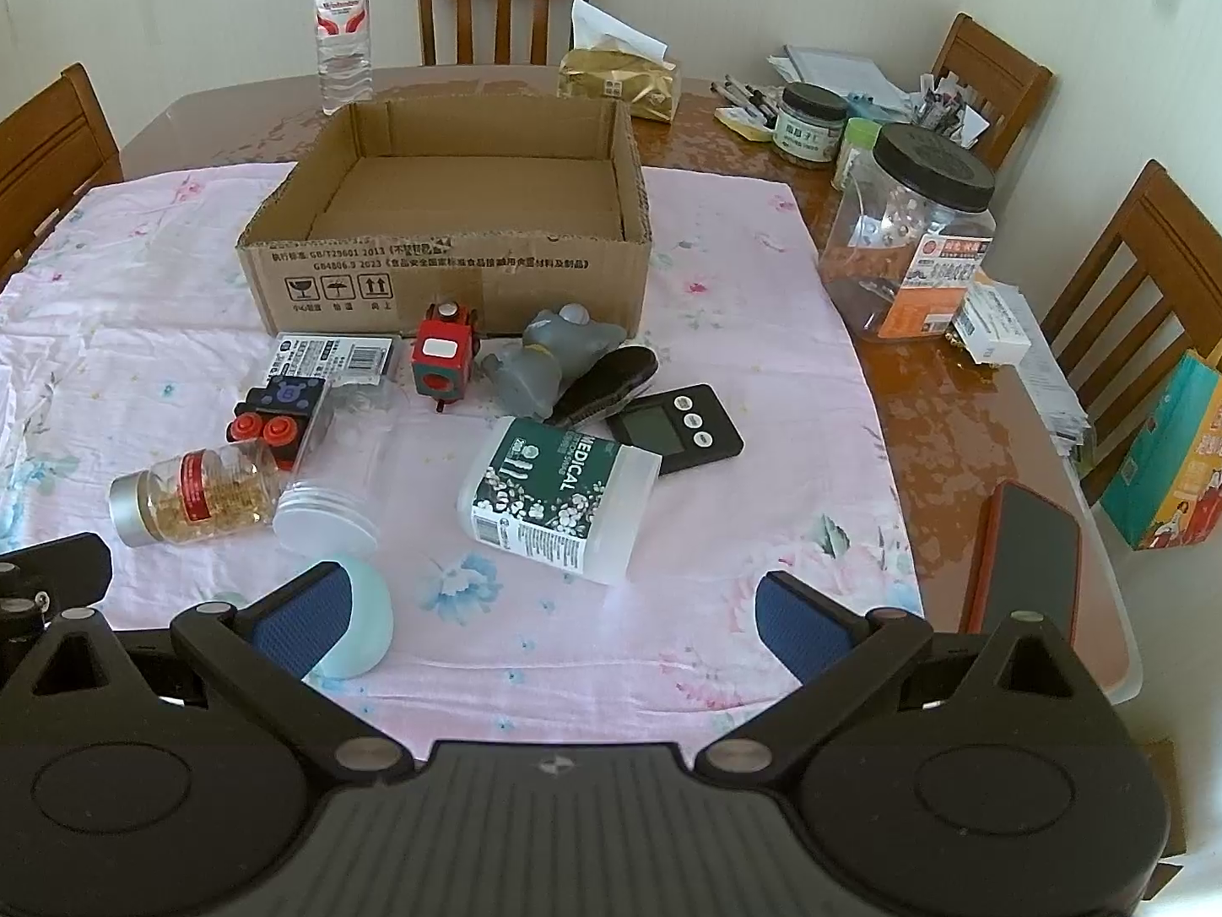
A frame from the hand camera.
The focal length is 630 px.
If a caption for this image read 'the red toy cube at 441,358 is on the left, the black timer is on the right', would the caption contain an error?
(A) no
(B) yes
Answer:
A
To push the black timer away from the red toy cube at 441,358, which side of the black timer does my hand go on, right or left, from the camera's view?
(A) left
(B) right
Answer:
A
